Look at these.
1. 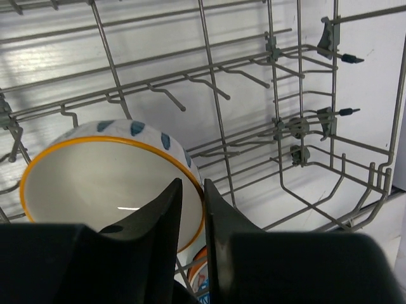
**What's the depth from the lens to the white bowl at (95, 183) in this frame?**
18.3 centimetres

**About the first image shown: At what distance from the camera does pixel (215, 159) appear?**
36.1 centimetres

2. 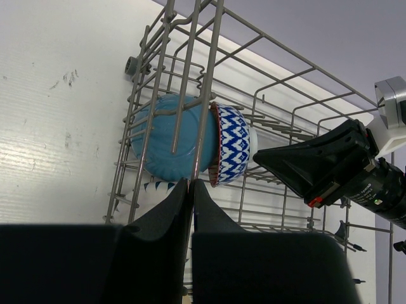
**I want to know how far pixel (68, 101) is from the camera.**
33.5 centimetres

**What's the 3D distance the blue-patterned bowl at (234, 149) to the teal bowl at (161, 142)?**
8.4 centimetres

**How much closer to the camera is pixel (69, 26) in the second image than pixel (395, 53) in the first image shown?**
10.9 centimetres

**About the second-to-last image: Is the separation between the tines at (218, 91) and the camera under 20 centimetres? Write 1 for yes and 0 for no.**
0

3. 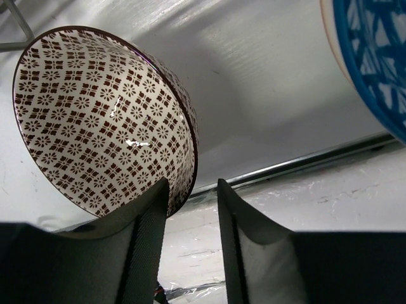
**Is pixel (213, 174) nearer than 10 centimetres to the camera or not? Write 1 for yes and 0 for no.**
0

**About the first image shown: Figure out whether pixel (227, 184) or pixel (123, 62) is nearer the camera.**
pixel (123, 62)

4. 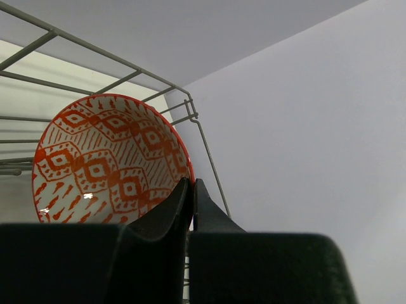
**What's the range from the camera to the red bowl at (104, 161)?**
19.2 centimetres

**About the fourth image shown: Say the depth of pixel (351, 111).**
64.0 centimetres

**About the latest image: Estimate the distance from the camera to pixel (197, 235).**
3.3 centimetres

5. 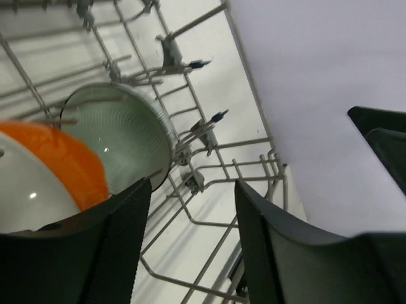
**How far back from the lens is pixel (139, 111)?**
20.7 centimetres

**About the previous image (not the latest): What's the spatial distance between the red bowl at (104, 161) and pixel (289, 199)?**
61.8 centimetres

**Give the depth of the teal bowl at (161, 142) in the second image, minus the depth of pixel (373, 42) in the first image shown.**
-13.6 centimetres

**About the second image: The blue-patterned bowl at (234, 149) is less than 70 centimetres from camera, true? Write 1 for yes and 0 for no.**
1

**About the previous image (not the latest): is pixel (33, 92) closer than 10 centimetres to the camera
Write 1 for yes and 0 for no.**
0

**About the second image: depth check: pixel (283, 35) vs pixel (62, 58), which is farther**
pixel (283, 35)

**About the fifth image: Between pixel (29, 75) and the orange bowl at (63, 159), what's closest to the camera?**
the orange bowl at (63, 159)

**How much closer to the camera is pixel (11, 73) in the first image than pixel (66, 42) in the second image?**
9.1 centimetres

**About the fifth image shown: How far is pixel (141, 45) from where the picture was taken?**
35.8 centimetres

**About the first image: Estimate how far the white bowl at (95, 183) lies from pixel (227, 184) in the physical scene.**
23.5 centimetres

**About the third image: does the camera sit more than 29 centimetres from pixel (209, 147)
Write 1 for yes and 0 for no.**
0

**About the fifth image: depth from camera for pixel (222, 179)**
45.5 centimetres

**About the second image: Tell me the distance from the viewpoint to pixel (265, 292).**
2.8 centimetres

